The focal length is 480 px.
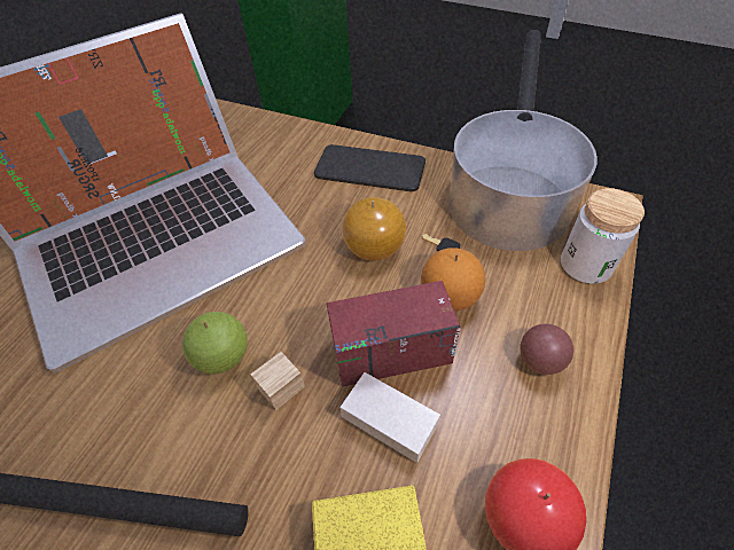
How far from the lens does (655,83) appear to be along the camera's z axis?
2.041m

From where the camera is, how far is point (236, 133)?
31.22 inches

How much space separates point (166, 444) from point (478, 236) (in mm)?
430

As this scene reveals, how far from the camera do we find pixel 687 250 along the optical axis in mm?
1474

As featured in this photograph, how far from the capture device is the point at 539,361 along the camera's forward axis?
0.479m

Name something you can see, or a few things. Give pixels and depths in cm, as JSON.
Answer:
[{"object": "laptop", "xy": [125, 189], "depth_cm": 67.3}, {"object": "pot", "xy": [521, 167], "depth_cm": 70.6}, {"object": "jar", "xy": [601, 235], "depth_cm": 51.4}, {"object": "phone", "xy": [371, 167], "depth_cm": 71.4}]

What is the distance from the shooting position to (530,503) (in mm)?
367

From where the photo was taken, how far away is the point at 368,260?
61.4 cm

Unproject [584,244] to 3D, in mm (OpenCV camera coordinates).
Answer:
(242, -34, 537)

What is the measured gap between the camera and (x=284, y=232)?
634mm

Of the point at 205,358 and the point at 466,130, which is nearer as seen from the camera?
the point at 205,358

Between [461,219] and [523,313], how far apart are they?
0.488ft

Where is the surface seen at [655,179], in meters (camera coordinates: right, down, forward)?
(1.002, -0.333, 1.674)

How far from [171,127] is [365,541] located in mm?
573

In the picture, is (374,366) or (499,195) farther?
(499,195)

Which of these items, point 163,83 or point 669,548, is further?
point 669,548

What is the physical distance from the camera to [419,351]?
482 mm

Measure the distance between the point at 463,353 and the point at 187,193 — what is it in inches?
17.51
